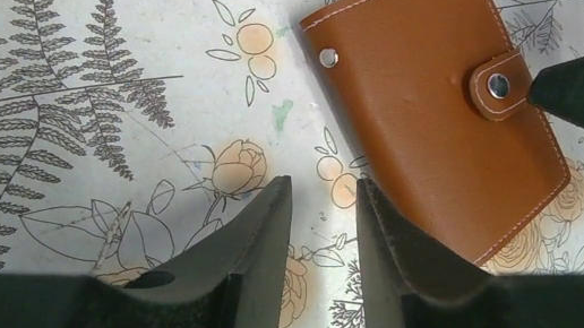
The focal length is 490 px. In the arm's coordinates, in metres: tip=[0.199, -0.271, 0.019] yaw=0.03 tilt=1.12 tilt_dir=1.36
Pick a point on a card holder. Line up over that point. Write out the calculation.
Card holder: at (423, 70)
Spot straight below the gripper: (303, 191)
Offset right in the image ~ 0.037 m
Offset up in the image ~ 0.043 m
Image right, in the arm's axes = (cos(yaw), sin(yaw)) = (cos(0.03), sin(0.03)) = (1.000, 0.030)
Image up, in the arm's axes = (-sin(yaw), cos(yaw)) = (-0.030, 1.000)
Move = offset right * image right + offset up * image up = 0.037 * (1.000, 0.030) + 0.043 * (-0.030, 1.000) = (0.036, 0.044) m
Target = tip + move = (0.199, -0.271) + (0.036, 0.044) = (0.235, -0.227) m
Length of the move = sqrt(0.036**2 + 0.044**2) = 0.057 m
Already lined up (within 0.02 m)? 0.057 >= 0.02, so no
